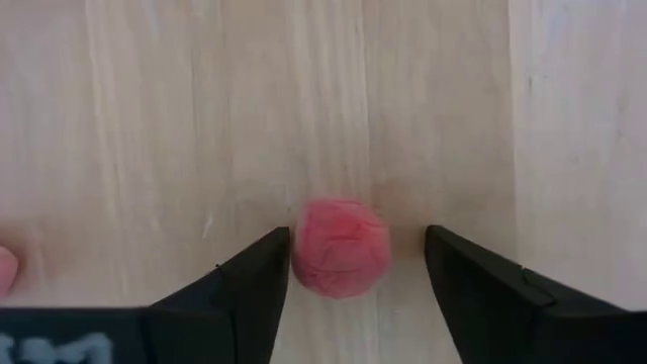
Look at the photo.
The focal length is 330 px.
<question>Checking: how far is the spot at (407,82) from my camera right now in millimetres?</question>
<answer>106 mm</answer>
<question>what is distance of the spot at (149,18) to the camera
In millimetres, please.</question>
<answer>108 mm</answer>
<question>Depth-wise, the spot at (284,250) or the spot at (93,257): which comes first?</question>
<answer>the spot at (284,250)</answer>
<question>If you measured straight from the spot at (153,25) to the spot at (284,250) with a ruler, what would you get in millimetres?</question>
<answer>87 mm</answer>
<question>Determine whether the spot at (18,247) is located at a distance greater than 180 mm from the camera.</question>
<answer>no</answer>
